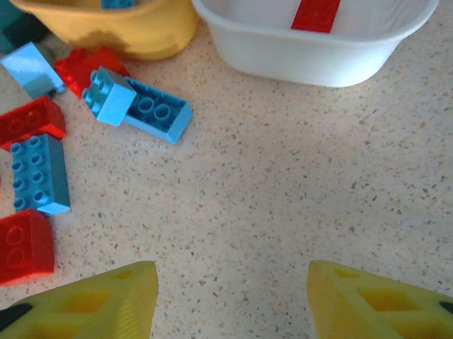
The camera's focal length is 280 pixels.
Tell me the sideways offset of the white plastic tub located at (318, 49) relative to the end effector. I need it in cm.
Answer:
5.7 cm right
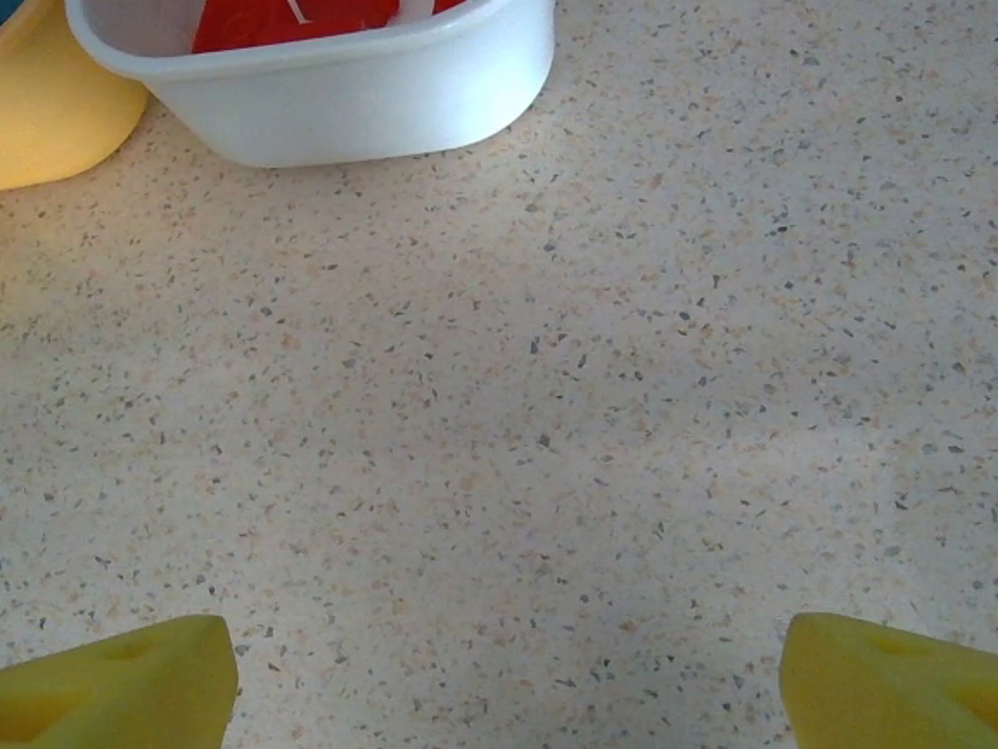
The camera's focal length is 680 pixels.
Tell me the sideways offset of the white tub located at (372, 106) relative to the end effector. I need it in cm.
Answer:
4.1 cm left
